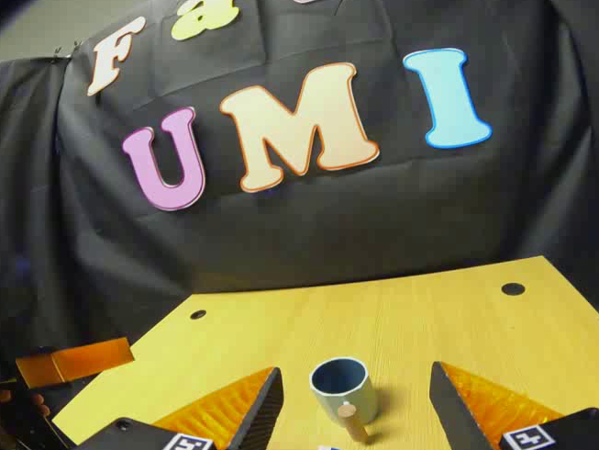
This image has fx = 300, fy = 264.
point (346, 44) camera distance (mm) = 614
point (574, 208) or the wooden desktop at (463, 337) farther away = point (574, 208)
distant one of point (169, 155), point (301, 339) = point (169, 155)
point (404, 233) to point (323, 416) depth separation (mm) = 359
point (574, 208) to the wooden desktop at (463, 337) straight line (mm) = 541
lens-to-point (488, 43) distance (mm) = 504
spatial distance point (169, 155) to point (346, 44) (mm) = 589
